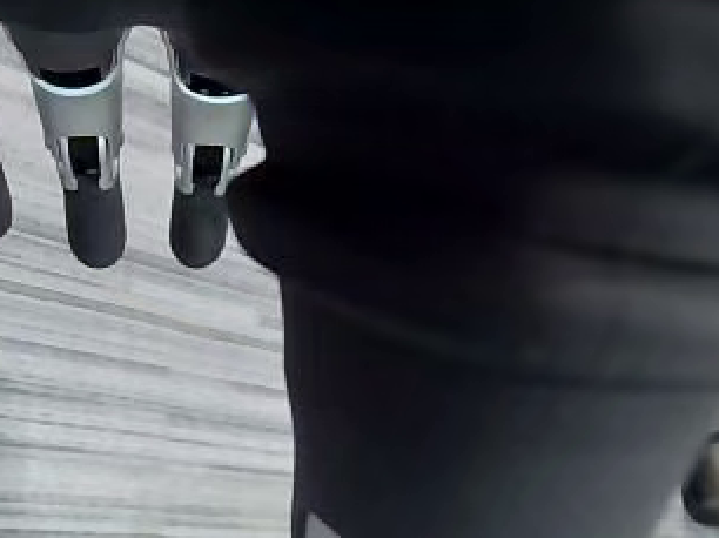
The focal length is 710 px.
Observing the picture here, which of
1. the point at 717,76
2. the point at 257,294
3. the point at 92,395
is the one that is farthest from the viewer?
the point at 257,294

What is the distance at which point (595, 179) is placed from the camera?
0.196 ft

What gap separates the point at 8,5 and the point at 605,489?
8.2cm

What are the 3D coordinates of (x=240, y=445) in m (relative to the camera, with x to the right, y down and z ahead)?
(-0.123, 0.182, 0.712)

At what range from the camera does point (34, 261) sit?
59.3 centimetres

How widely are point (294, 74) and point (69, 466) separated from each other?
599mm

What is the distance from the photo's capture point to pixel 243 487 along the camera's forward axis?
0.703 m

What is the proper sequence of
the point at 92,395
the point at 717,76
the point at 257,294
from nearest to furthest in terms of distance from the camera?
the point at 717,76
the point at 92,395
the point at 257,294

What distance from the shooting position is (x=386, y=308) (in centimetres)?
5.9

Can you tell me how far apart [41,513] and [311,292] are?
1.938 feet

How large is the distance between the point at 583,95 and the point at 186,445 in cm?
65.9

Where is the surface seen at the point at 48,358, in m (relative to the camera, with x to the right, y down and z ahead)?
(-0.273, 0.076, 0.582)

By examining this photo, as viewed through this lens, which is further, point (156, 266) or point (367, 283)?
point (156, 266)

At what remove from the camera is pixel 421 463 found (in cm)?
6.3

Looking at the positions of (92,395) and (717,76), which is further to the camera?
(92,395)

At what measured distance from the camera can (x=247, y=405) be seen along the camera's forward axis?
2.387 ft

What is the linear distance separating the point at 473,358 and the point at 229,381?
68.4cm

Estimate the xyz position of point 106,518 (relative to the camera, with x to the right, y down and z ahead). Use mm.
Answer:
(-226, 223, 590)

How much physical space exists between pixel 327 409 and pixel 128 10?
0.050 meters

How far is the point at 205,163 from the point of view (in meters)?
0.150

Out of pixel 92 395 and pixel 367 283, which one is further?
pixel 92 395

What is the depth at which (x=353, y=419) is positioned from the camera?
0.065 metres

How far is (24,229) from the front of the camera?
59.4cm
